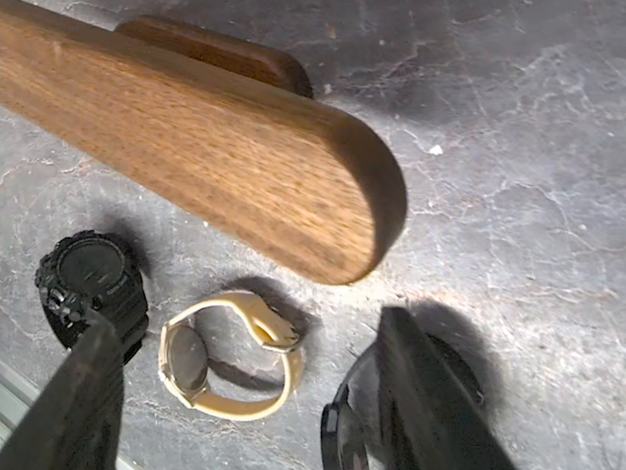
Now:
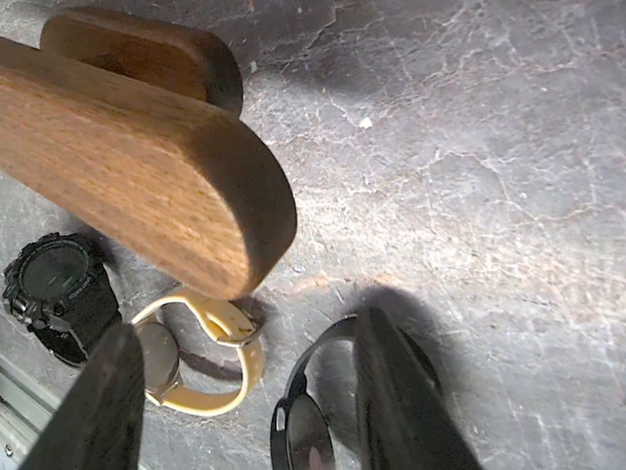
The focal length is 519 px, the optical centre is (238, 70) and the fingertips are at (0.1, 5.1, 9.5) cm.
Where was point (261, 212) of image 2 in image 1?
[390, 204]
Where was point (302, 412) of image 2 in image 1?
[346, 420]
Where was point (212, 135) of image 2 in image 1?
[349, 132]
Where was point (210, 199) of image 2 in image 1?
[346, 187]
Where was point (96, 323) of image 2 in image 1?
[128, 322]
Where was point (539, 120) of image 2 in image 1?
[603, 161]
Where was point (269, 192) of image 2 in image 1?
[394, 188]
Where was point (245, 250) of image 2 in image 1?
[373, 236]
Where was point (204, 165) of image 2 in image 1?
[345, 156]
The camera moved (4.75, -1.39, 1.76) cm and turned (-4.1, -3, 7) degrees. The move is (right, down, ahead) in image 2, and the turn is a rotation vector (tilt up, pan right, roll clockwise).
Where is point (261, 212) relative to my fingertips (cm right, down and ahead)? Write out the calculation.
Match in image 1: (390, 204)
Lens distortion: small
Corrected for the turn = (390, 204) rotated by (4.1, 3, -7) degrees = (431, 146)
Parallax in x = 431 - 261 = 170 px
Pixels from centre = 431 - 238 = 193 px
Depth = (focal length * move right - pixels from centre * move ahead) / parallax = (519 * 4.75 - 193 * 1.76) / 170 = (2465.25 - 339.68) / 170 = 2125.57 / 170 = 12.5 cm
Right of the camera ~ 0.6 cm
Down from the camera ~ 3.2 cm
Offset = (right, down, depth) - fingertips = (0.6, 3.2, 12.5) - (0.1, 5.1, 9.5) = (0.5, -1.9, 3.0) cm
Would the fingertips close on that exact spot? no
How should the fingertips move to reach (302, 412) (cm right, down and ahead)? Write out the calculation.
Match in image 1: (346, 420)
Lens distortion: small
Corrected for the turn = (346, 420) rotated by (4.1, 3, -7) degrees = (408, 356)
Parallax in x = 408 - 302 = 106 px
Pixels from centre = 408 - 238 = 170 px
Depth = (focal length * move right - pixels from centre * move ahead) / parallax = (519 * 4.75 - 170 * 1.76) / 106 = (2465.25 - 299.2) / 106 = 2166.05 / 106 = 20.4 cm
Right of the camera ~ 2.5 cm
Down from the camera ~ 12.5 cm
Offset = (right, down, depth) - fingertips = (2.5, 12.5, 20.4) - (0.1, 5.1, 9.5) = (2.4, 7.4, 10.9) cm
Would the fingertips close on that exact spot? no
